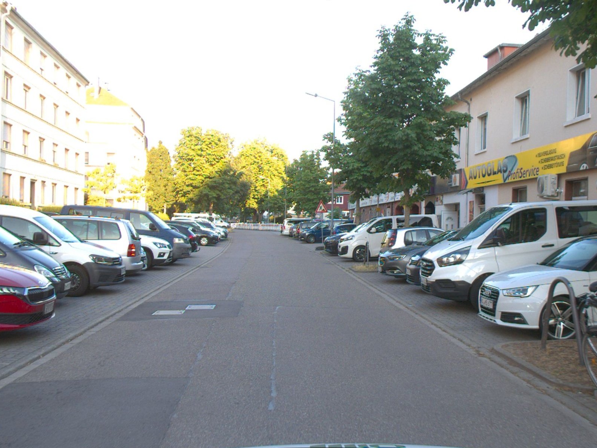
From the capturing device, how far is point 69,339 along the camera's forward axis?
854cm

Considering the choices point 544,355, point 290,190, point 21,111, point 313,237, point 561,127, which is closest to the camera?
point 544,355

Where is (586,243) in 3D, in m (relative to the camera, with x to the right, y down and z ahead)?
(4.43, 0.29, 9.07)

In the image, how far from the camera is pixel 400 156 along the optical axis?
19879 millimetres

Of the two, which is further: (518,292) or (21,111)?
(21,111)

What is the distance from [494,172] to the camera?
25.4 meters

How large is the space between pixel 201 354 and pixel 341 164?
26.4 meters

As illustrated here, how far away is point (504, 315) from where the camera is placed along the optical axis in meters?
8.61

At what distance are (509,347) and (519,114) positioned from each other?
59.4 feet

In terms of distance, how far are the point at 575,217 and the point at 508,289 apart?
16.7 ft

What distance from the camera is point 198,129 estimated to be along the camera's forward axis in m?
53.8

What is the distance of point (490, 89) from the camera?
26.7 m

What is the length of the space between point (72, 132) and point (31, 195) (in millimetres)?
12404

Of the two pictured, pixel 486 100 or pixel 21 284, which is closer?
pixel 21 284

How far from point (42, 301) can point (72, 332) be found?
1.07 meters

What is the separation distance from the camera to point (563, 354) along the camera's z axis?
7.12m

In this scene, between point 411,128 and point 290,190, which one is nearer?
point 411,128

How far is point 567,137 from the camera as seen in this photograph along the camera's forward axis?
19455 mm

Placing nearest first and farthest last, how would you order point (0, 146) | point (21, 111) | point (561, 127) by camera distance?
point (561, 127) → point (0, 146) → point (21, 111)

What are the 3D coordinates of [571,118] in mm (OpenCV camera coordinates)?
(9013, -3314, 19506)

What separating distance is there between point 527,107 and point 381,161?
6.82 m

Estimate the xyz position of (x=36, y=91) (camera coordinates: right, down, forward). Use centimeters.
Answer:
(-1891, -915, 4439)

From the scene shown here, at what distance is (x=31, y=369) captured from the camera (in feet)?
22.9
